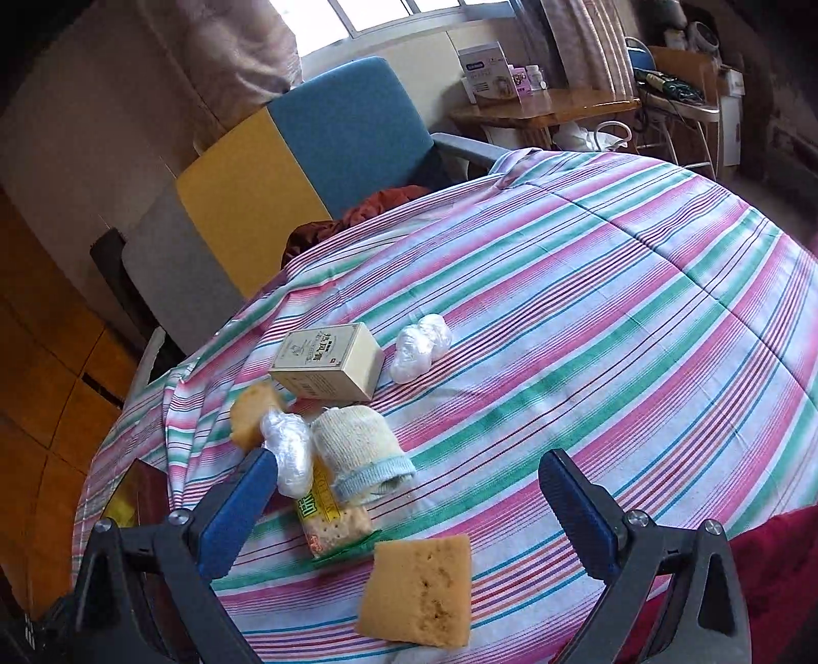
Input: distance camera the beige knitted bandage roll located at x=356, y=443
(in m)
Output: 0.208 metres
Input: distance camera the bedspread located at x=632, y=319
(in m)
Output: 0.218 metres
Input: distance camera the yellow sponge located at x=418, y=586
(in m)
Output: 0.141 metres
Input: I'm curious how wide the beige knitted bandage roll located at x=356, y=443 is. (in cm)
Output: 5.2 centimetres
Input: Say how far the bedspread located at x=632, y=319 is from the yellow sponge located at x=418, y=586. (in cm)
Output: 25.7 centimetres
